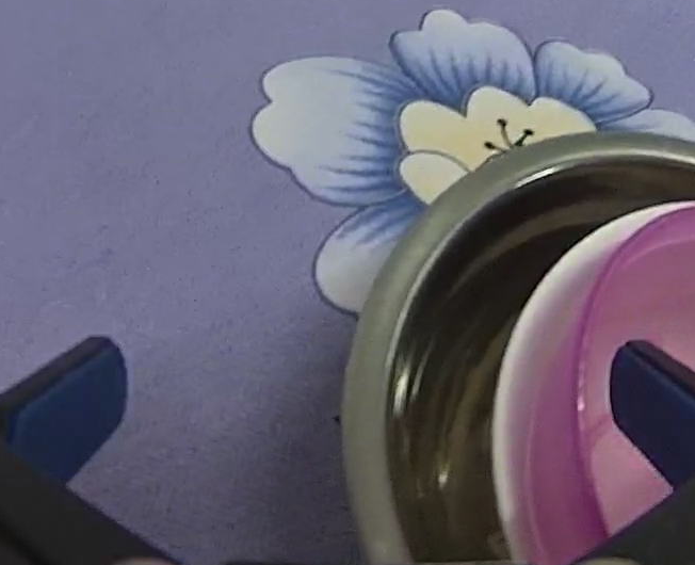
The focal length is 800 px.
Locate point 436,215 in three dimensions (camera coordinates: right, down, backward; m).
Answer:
(0.017, -0.013, -0.152)

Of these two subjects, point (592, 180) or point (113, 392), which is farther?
point (592, 180)

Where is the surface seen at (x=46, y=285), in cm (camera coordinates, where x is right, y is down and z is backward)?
(-7.2, 0.2, -18.3)

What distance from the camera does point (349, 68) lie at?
0.234 m

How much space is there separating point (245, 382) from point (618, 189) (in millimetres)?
94

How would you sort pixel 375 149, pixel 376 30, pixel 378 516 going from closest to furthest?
pixel 378 516
pixel 375 149
pixel 376 30

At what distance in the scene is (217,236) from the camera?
19.7cm

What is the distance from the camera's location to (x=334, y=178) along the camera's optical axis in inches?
8.32

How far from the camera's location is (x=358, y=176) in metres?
0.213

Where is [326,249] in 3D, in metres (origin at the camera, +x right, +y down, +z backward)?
(-0.005, -0.008, -0.200)

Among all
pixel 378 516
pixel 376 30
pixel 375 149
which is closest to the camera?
pixel 378 516

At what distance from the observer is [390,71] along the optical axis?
0.236 m

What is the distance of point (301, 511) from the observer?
0.165 meters

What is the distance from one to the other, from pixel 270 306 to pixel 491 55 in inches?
4.57

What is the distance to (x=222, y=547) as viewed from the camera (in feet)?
0.521

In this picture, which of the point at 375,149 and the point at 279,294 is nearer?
the point at 279,294

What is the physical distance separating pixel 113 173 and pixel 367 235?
69 mm

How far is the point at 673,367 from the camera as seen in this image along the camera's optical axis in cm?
11.7

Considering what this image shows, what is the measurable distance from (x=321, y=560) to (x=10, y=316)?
0.296 ft

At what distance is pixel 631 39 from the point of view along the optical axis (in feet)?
0.857

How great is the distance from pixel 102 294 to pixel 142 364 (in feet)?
0.068

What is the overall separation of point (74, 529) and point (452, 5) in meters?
0.228

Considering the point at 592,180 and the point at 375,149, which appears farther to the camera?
the point at 375,149
